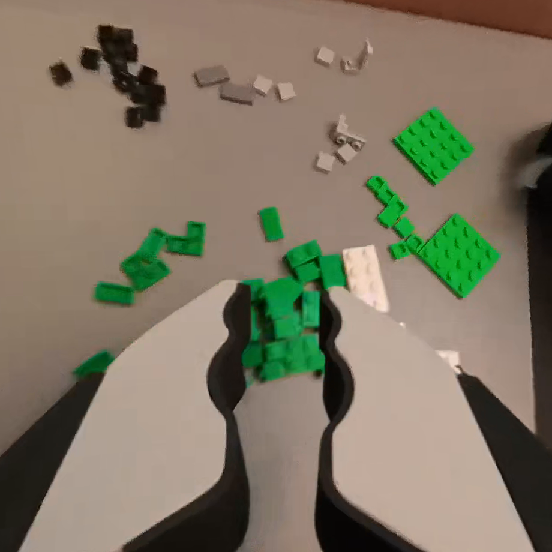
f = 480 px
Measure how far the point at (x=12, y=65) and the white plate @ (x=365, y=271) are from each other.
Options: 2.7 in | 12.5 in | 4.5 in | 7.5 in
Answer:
7.5 in
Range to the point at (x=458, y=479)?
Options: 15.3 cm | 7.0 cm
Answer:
7.0 cm
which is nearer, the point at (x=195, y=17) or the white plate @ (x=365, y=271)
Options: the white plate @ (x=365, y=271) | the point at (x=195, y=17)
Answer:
the white plate @ (x=365, y=271)
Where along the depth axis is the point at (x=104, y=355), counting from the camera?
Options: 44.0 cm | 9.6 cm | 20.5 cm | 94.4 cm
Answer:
20.5 cm
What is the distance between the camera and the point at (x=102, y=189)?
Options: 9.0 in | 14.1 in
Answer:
9.0 in
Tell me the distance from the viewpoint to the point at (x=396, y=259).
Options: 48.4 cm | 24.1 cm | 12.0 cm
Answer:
24.1 cm
